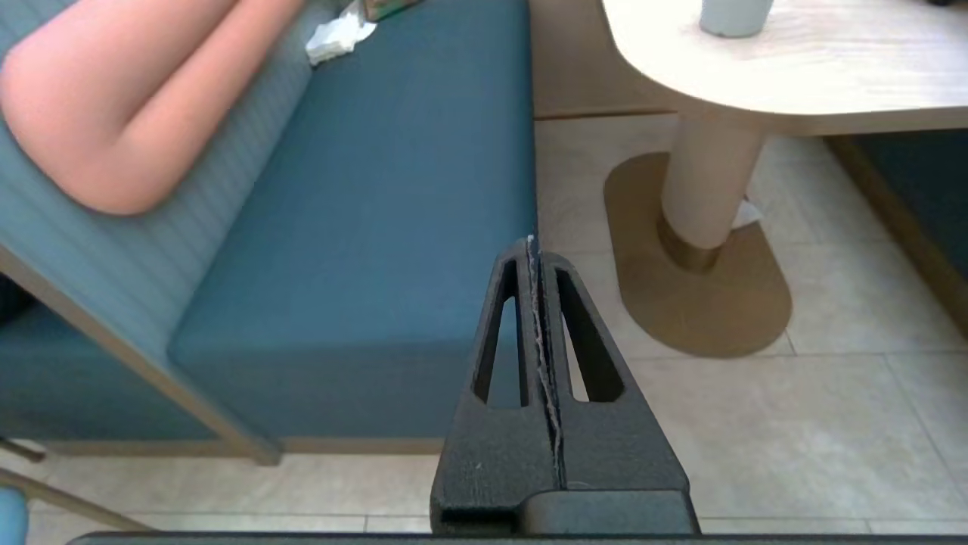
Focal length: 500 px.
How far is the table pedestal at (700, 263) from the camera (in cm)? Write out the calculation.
Physical size ≈ 47.6 cm
Edge pixels: (678, 133), (716, 356)
Apparent size = √((716 − 678)² + (356 − 133)²) = 226 px
Depth = focal length × physical size / apparent size = 500 × 47.6 / 226 = 105.3 cm
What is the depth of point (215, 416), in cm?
76.1
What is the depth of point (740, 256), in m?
1.176
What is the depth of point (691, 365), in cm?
101.8
